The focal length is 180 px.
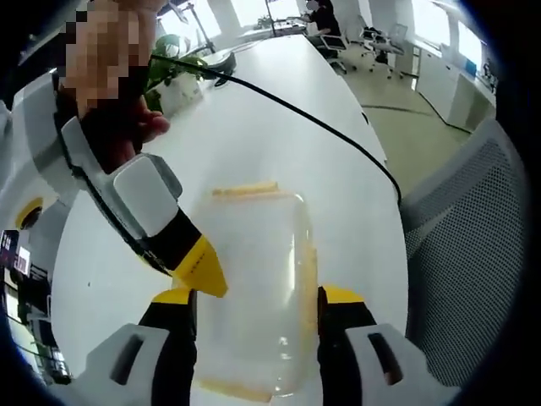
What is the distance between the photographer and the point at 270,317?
161mm

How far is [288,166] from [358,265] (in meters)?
0.163

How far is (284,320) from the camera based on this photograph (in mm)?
157

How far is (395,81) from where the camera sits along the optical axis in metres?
1.611

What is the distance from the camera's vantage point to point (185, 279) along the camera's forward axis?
0.260 ft

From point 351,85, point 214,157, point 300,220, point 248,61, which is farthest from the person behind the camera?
point 351,85

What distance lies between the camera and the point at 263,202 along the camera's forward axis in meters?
0.233

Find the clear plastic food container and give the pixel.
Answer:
[254, 287]

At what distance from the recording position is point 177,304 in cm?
7.9

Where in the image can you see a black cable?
(315, 120)

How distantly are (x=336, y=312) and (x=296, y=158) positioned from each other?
221 mm

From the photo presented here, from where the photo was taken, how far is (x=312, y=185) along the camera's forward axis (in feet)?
0.747

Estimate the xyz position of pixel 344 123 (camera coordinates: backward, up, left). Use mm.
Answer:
(-273, 146, -141)

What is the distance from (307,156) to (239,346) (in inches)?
10.39

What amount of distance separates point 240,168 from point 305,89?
0.277 m

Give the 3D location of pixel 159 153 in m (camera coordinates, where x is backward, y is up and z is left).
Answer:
(-0.380, 0.129, 0.264)

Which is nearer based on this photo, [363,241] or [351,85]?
[363,241]

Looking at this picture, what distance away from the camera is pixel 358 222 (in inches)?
7.39

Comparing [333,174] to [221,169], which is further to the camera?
[221,169]

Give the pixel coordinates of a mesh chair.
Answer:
(473, 254)
